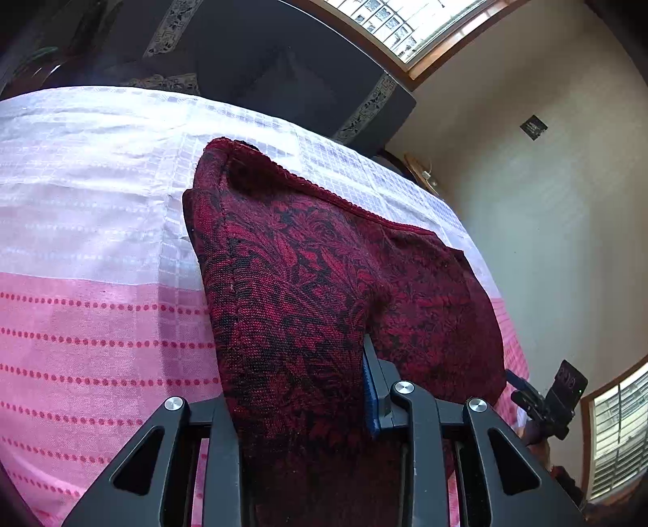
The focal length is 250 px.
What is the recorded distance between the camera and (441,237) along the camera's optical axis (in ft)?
1.575

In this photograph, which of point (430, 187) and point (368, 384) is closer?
point (368, 384)

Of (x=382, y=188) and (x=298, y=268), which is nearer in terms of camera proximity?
(x=298, y=268)

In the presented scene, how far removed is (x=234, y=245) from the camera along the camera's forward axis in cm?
8.9

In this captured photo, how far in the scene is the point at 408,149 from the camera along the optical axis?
162.4 centimetres

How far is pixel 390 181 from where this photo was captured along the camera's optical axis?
17.65 inches

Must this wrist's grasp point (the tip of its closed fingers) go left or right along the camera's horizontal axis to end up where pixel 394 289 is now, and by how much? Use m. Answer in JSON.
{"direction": "right", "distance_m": 0.053}

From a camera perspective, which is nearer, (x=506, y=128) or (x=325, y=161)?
(x=325, y=161)

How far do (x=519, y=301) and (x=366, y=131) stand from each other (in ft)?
4.802

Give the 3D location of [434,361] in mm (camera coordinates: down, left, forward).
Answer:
(71, -89, 178)

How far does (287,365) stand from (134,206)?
143 mm

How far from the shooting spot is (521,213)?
4.260 ft

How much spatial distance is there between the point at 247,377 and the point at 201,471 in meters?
0.071

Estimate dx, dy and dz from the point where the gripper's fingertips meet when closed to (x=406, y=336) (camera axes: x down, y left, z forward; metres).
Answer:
(0.010, -0.059, 0.037)

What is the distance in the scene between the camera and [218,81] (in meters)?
0.679

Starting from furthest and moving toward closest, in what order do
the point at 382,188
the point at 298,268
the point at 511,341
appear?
the point at 511,341, the point at 382,188, the point at 298,268

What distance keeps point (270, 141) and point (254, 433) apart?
0.288m

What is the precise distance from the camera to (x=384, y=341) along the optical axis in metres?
0.152

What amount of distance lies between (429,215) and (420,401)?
0.517 metres

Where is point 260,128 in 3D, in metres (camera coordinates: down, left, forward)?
(-0.180, 0.079, 0.264)

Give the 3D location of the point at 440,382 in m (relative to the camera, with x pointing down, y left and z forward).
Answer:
(0.089, -0.095, 0.175)

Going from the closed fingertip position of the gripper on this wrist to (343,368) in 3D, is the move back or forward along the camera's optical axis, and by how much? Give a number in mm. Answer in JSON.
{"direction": "back", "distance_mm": 40}

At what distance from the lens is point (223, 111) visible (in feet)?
0.785

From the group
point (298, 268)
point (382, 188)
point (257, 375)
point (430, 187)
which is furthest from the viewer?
point (430, 187)

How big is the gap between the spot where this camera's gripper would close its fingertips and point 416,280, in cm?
11.9

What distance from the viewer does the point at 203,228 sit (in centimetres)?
8.9
